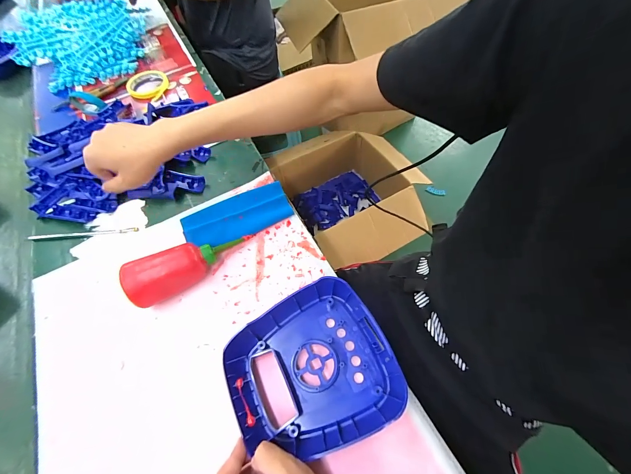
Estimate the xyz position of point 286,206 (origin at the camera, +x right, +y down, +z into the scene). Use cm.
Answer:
(-4.7, -5.0, 45.0)

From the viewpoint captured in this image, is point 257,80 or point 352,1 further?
point 352,1

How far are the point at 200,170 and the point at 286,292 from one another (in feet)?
0.986

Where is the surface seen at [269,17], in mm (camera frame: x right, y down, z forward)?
(-167, -789, 989)

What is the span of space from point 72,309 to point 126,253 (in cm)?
10.1

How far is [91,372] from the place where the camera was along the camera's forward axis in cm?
35.7

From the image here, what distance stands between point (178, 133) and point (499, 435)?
609mm

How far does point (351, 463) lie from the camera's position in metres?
0.285

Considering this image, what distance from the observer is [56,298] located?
406 millimetres

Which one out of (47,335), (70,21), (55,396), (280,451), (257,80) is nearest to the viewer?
(280,451)

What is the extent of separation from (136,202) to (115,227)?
0.181 ft

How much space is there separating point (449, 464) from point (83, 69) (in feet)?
3.393

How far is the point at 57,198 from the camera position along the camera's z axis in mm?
486

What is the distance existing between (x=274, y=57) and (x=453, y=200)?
3.007 feet

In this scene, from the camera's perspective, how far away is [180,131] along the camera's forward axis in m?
0.324

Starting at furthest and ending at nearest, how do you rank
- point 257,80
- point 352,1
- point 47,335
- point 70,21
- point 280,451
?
point 352,1, point 257,80, point 70,21, point 47,335, point 280,451

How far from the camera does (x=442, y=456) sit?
285 millimetres

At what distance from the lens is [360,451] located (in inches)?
11.41

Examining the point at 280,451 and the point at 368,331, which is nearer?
the point at 280,451

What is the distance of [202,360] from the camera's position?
351mm

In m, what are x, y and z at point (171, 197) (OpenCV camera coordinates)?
(-0.255, -0.069, 0.485)

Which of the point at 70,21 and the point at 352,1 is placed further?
the point at 352,1

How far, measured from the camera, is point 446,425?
0.416m
